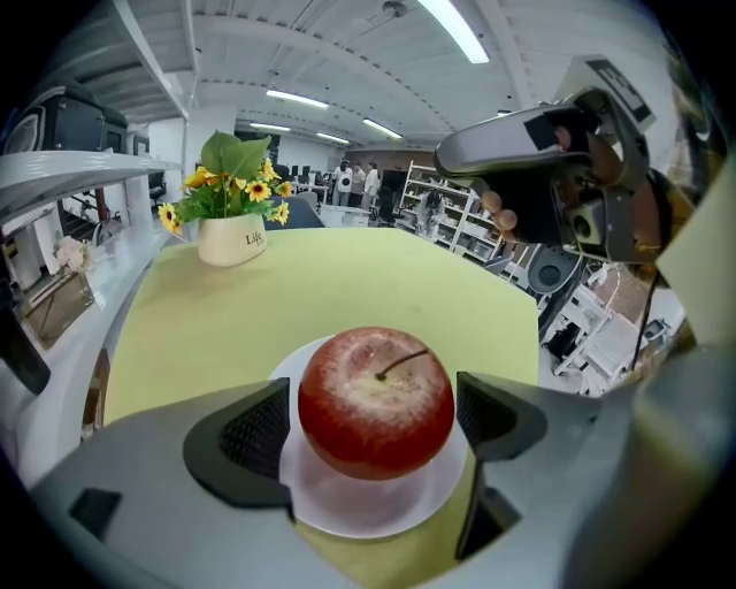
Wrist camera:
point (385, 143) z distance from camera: 412.8 centimeters
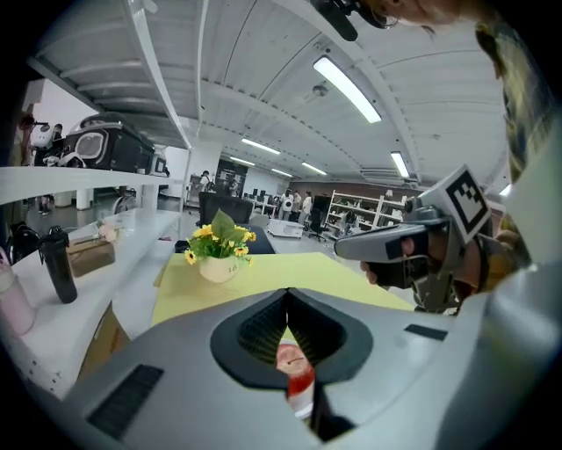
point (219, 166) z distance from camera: 489.9 centimeters
